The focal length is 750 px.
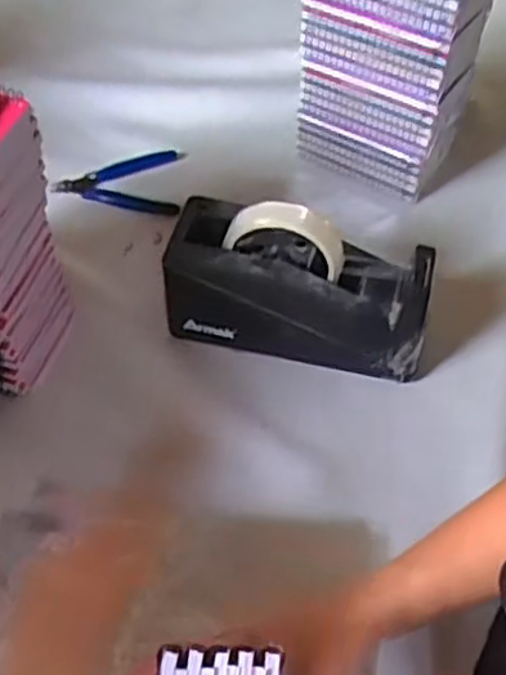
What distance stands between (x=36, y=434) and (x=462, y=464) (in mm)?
320

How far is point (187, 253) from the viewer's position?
557 mm

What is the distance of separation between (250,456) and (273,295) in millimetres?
121

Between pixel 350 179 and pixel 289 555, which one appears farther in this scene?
pixel 350 179

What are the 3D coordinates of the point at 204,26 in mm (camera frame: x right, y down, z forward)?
(-62, -386, 997)

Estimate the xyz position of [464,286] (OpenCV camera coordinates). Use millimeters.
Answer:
(186, -42, 673)

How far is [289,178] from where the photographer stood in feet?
2.526

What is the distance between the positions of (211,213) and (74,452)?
20.7cm

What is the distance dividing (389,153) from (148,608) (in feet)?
1.482

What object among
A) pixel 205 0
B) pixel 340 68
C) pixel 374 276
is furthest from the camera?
pixel 205 0

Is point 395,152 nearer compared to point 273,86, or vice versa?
point 395,152

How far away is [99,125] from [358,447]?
415 mm

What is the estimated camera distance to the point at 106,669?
45.0cm

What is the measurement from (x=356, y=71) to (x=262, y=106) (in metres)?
0.158

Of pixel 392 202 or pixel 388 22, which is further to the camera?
pixel 392 202

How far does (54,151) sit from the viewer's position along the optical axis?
0.730 meters

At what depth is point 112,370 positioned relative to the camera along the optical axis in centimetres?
60.1

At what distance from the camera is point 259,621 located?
18.37 inches

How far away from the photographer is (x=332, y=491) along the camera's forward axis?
54.2cm

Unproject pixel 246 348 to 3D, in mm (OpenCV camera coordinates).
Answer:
(-5, 11, 604)

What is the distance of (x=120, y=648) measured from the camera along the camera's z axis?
0.458 meters

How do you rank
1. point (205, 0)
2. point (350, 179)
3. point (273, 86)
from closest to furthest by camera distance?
point (350, 179), point (273, 86), point (205, 0)

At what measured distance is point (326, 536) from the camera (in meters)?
0.514
